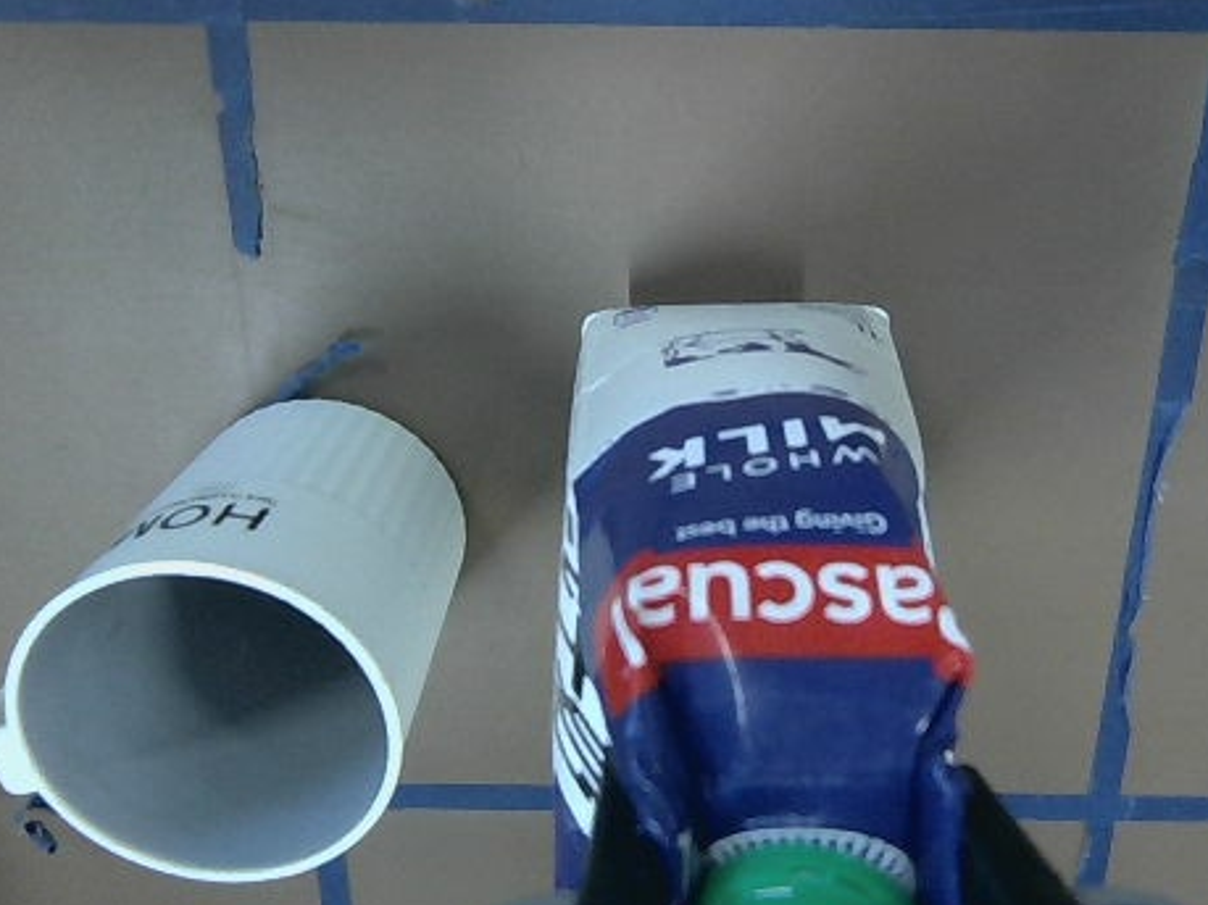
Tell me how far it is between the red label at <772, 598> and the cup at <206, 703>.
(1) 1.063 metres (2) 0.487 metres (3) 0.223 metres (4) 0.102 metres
3
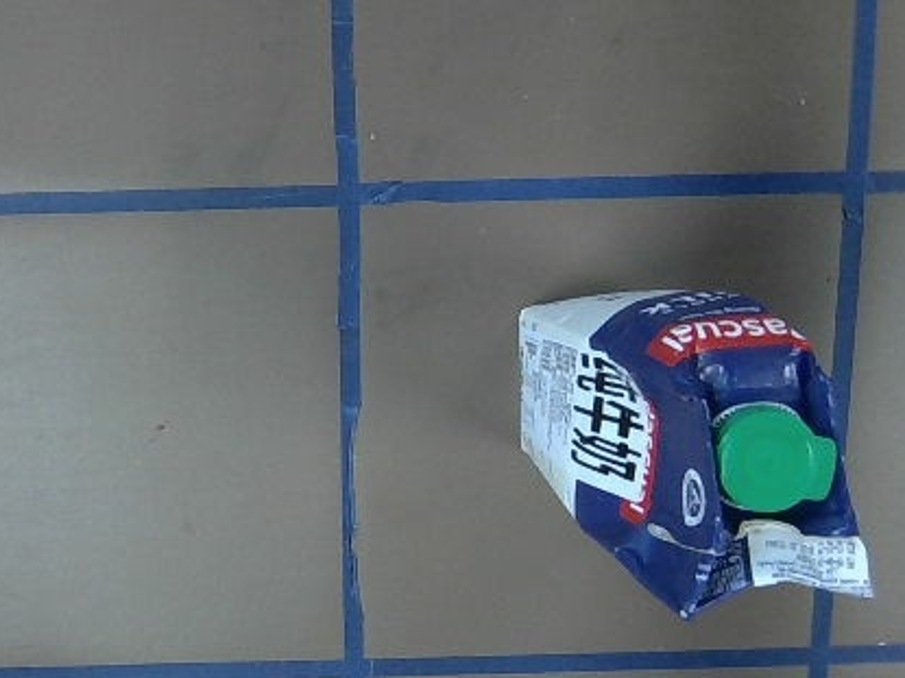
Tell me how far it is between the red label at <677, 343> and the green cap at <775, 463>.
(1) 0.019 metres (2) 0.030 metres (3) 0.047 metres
3
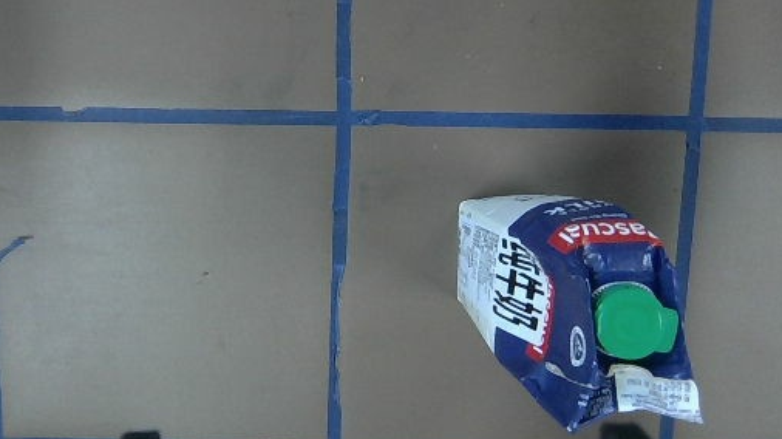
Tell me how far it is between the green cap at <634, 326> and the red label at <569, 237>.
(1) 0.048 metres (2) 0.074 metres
1
